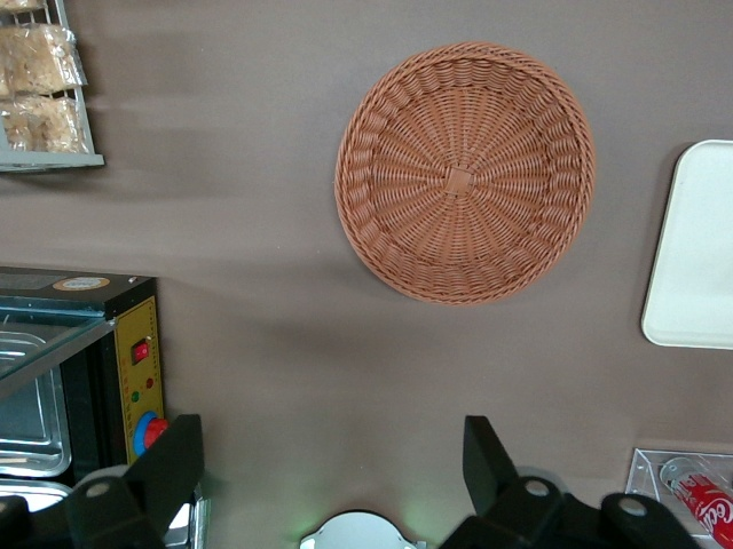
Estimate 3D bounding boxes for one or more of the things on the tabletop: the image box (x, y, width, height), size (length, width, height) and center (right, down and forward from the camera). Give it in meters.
round wicker basket: [336, 42, 258, 262], [0.283, 0.282, 0.057], [0.109, -0.111, 0.530] m

